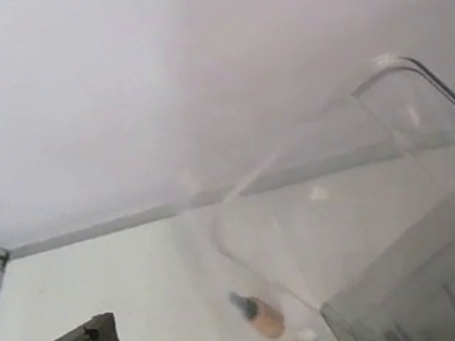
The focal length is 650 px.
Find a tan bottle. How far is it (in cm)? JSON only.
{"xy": [266, 319], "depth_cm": 75.0}
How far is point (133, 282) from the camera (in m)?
0.919
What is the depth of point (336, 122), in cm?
40.7
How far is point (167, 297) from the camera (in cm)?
87.3
